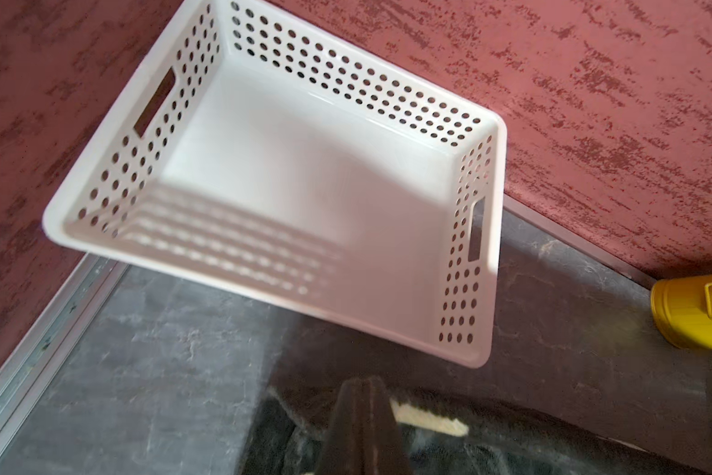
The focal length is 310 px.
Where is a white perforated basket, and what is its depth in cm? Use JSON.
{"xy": [303, 183], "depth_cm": 34.2}
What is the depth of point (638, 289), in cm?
44.1
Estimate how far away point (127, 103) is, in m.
0.233
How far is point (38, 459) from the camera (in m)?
0.223
